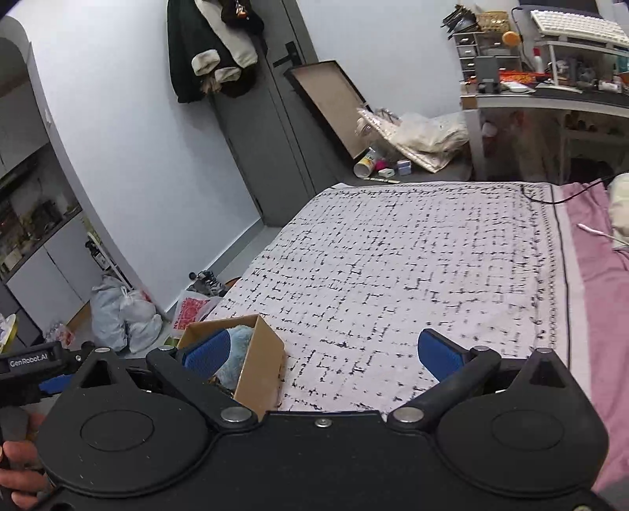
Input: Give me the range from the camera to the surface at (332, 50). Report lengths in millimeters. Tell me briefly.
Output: The surface at (332, 50) appears at a camera distance of 1018 mm.
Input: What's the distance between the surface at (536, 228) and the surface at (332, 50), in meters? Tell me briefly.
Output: The distance of the surface at (536, 228) from the surface at (332, 50) is about 1.068 m.
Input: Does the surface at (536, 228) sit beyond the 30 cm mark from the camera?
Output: Yes.
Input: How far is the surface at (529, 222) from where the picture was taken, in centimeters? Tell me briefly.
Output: Seen from the camera, the surface at (529, 222) lies at a depth of 46.9 cm.
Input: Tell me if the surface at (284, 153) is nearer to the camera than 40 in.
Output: No.
